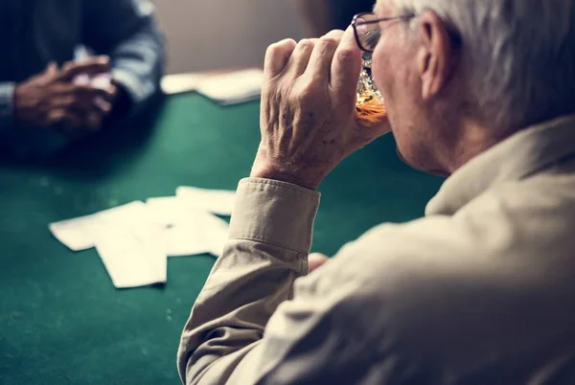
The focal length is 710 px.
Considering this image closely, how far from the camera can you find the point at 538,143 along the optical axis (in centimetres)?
70

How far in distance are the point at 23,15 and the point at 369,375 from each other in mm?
1875

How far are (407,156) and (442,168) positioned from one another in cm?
5

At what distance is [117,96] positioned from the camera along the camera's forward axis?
2.06 metres

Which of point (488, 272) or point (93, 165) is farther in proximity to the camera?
point (93, 165)

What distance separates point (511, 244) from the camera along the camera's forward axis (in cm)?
66

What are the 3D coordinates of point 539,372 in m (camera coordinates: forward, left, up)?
(0.66, -0.23, -0.17)

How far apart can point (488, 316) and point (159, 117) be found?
5.20 ft

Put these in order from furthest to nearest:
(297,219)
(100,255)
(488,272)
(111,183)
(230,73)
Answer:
(230,73) → (111,183) → (100,255) → (297,219) → (488,272)

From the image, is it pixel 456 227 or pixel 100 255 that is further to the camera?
pixel 100 255

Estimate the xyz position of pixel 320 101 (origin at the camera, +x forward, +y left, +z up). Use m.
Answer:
(1.00, -0.05, 0.13)

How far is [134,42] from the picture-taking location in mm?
2395

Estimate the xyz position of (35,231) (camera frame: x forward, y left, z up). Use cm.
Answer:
(146, 52, -8)

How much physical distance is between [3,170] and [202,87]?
0.74m

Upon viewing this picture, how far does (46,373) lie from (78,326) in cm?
13

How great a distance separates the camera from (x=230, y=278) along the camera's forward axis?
921 millimetres

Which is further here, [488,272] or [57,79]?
[57,79]

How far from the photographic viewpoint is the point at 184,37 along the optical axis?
145 inches

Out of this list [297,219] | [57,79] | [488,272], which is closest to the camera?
[488,272]

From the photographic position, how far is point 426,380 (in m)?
0.67

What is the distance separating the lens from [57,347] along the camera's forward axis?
1107 mm

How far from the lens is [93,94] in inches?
78.4

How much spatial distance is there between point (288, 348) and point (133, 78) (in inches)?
63.0
